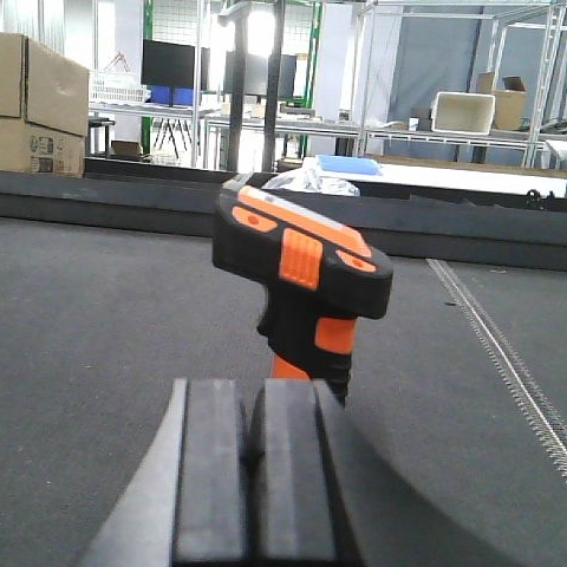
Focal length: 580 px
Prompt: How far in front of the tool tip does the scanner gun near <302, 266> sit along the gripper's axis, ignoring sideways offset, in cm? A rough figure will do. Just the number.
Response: 18

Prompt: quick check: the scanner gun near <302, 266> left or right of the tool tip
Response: right

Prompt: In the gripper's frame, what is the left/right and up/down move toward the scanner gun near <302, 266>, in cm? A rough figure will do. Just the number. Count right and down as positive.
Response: (3, 4)

